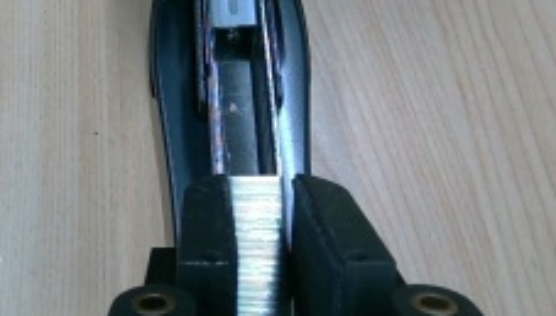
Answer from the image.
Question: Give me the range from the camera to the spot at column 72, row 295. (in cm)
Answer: Roughly 15.3 centimetres from the viewpoint.

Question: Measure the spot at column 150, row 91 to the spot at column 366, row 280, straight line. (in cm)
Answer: Straight line: 12.9 centimetres.

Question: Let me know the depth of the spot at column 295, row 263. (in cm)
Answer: The spot at column 295, row 263 sits about 9.7 centimetres away.

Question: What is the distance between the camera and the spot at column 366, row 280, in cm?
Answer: 7.3 centimetres from the camera.

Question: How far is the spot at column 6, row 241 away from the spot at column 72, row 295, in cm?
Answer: The distance is about 2.8 centimetres.

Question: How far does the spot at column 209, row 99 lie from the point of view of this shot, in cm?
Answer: The camera is 14.2 centimetres from the spot at column 209, row 99.

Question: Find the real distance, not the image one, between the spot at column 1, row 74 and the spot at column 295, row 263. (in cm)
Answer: I'd say 13.8 centimetres.

